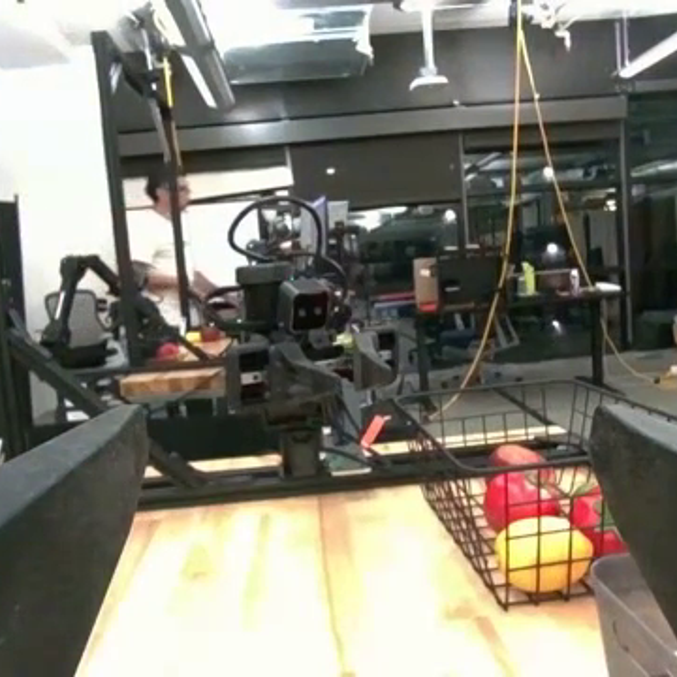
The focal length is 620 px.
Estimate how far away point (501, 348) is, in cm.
449.2
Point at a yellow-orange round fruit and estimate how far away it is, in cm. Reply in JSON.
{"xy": [544, 548], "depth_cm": 48.7}
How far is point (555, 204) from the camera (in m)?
4.754
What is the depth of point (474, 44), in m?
4.580
